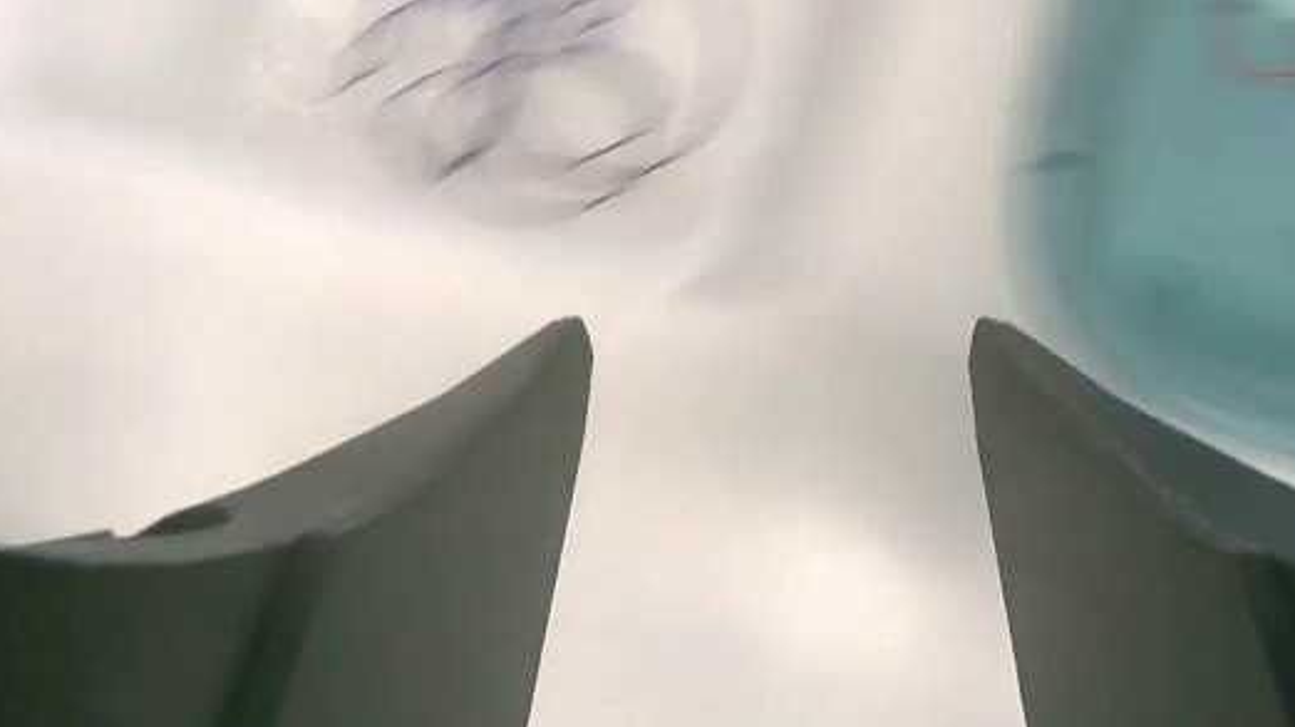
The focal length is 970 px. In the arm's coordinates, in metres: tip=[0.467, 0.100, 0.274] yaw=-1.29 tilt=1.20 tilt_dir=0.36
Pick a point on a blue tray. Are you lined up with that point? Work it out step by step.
Blue tray: pixel (1293, 197)
Going straight down, the gripper lands at: (911, 481)
Gap right in the picture ~ 0.161 m
Gap up in the picture ~ 0.110 m
Picture right, in the arm's axes = (cos(yaw), sin(yaw)) = (cos(-1.29), sin(-1.29)) = (0.277, -0.961)
Picture up, in the arm's axes = (-sin(yaw), cos(yaw)) = (0.961, 0.277)
Move = gap right * picture right + gap up * picture up = 0.161 * (0.277, -0.961) + 0.110 * (0.961, 0.277) = (0.150, -0.124) m
Goal = tip + move = (0.467, 0.100) + (0.150, -0.124) = (0.617, -0.024) m
Length of the move = sqrt(0.150**2 + (-0.124)**2) = 0.195 m
Lined up (within 0.02 m)? 0.195 >= 0.02, so no
